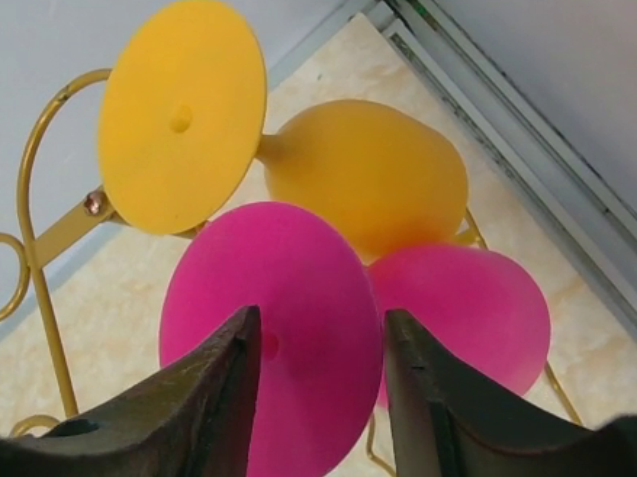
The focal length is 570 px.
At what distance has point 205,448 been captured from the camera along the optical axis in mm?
82

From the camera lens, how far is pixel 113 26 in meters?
0.488

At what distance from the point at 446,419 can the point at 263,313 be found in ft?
0.256

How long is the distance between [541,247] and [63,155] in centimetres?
46.2

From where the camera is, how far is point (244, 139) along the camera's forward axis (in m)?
0.163

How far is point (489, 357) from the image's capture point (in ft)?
0.707

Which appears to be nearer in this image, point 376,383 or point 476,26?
point 376,383

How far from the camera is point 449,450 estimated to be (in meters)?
0.071

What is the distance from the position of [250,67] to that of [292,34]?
0.455 m

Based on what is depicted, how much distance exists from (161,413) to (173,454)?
0.042 feet

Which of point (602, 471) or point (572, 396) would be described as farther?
point (572, 396)

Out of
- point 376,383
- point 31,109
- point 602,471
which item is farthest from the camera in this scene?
point 31,109

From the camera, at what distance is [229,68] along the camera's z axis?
0.168 meters

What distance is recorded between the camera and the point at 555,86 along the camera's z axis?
1.334ft

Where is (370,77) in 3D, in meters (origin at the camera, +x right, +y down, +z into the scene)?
(0.050, -0.154, 0.543)

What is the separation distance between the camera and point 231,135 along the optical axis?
0.543 ft

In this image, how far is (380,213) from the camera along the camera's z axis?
239 mm

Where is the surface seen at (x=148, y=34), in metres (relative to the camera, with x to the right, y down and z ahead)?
(-0.056, -0.067, 0.188)

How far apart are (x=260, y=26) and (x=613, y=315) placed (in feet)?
1.356

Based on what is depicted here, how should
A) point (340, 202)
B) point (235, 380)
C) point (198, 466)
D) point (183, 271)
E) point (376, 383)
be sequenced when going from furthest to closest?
point (340, 202) > point (183, 271) > point (376, 383) > point (235, 380) > point (198, 466)

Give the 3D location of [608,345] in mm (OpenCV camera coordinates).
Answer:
(216, 80, 413)

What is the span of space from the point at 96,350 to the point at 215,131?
0.540 m

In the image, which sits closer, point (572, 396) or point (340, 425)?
point (340, 425)
